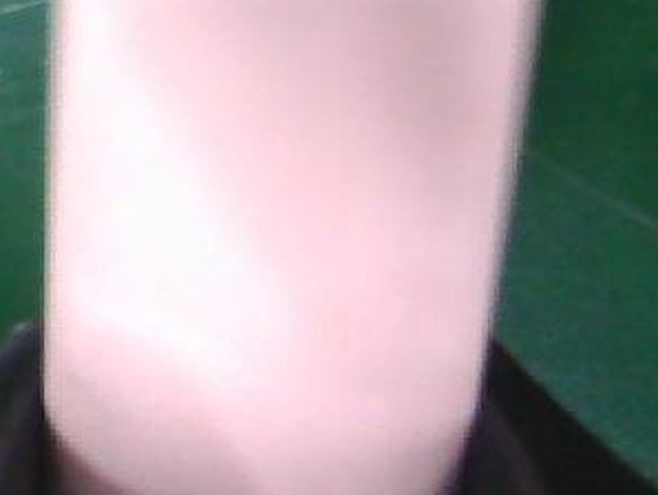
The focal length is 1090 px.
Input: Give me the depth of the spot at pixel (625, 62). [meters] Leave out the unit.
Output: 0.144
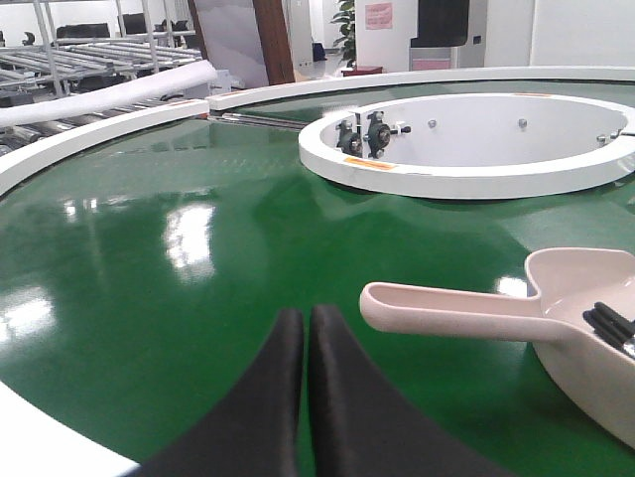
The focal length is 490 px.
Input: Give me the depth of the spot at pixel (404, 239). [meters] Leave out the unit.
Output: 0.548
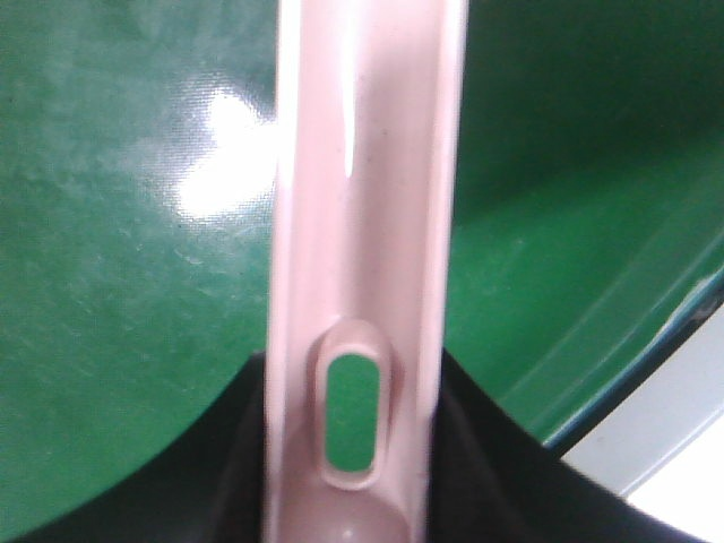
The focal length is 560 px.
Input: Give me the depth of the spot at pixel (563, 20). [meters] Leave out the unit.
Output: 0.159
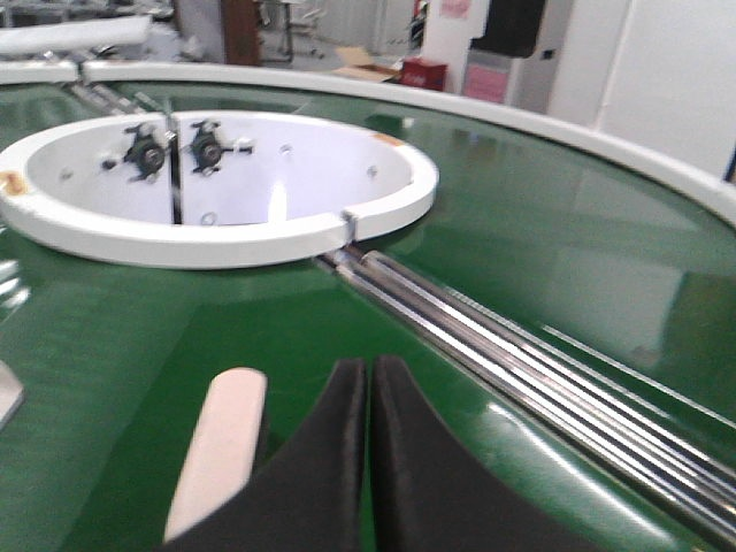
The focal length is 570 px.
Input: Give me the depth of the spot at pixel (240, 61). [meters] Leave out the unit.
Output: 2.060
